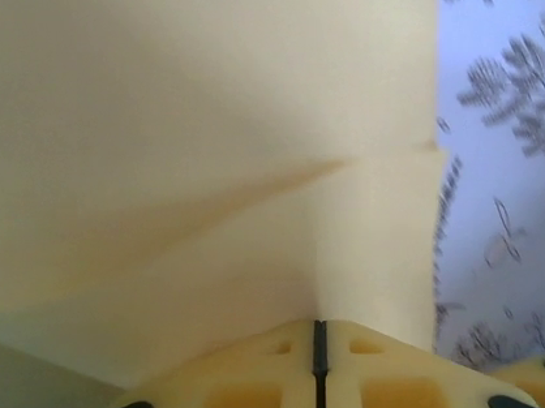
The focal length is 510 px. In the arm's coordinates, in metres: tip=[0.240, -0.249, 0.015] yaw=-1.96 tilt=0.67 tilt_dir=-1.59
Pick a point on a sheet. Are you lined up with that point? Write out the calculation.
Sheet: pixel (151, 39)
Where the gripper would land if lowered straight down: (312, 337)
Error right in the image ≈ -0.026 m
Error up in the image ≈ 0.055 m
Image right, in the arm's axes = (cos(yaw), sin(yaw)) = (cos(-1.96), sin(-1.96)) = (-0.379, -0.925)
Image up, in the arm's axes = (-sin(yaw), cos(yaw)) = (0.925, -0.379)
Move = error right × image right + error up × image up = -0.026 × (-0.379, -0.925) + 0.055 × (0.925, -0.379) = (0.061, 0.003) m
Target = tip + move = (0.240, -0.249) + (0.061, 0.003) = (0.301, -0.246) m
Distance to move = √(0.061² + 0.003²) = 0.061 m
Lined up (within 0.02 m)? 0.061 ≥ 0.02, so no
